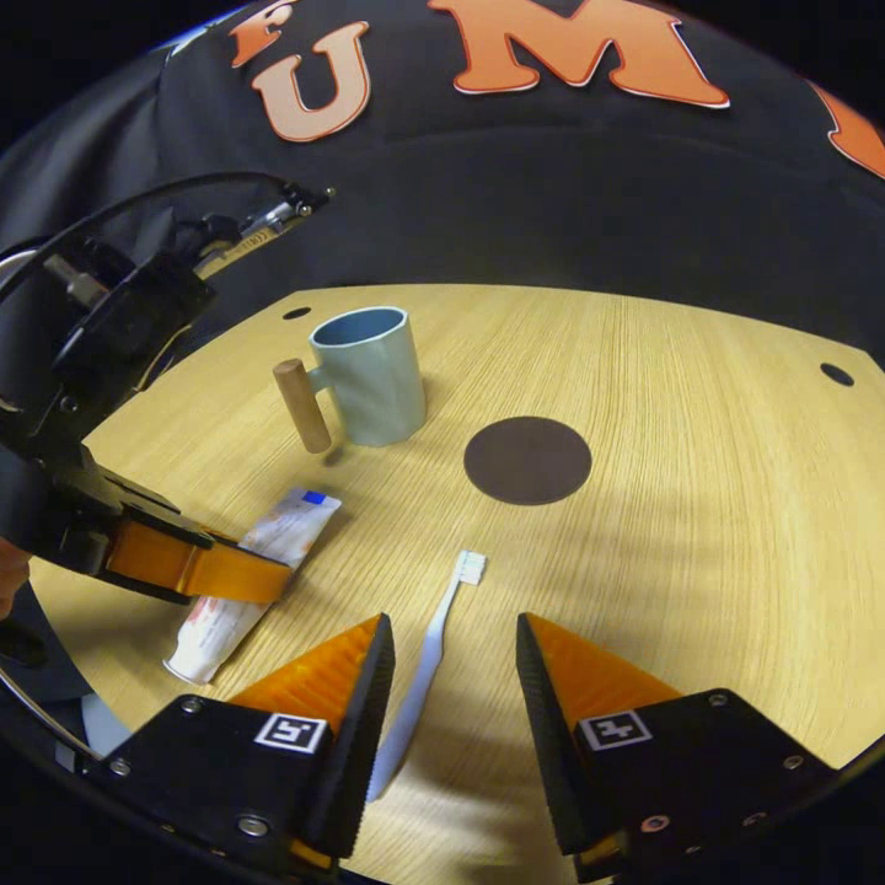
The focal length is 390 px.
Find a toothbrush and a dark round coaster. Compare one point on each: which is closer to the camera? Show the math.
Toothbrush: pixel (470, 563), depth ≈ 22.8 cm
Dark round coaster: pixel (529, 456), depth ≈ 29.7 cm
Depths: 22.8 < 29.7
Closer to the camera: toothbrush
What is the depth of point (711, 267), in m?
0.417
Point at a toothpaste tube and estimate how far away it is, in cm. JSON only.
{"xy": [283, 532], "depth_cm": 23.5}
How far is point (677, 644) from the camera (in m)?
0.167
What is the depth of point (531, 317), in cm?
49.9
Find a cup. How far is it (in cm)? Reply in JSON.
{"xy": [365, 352], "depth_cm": 26.7}
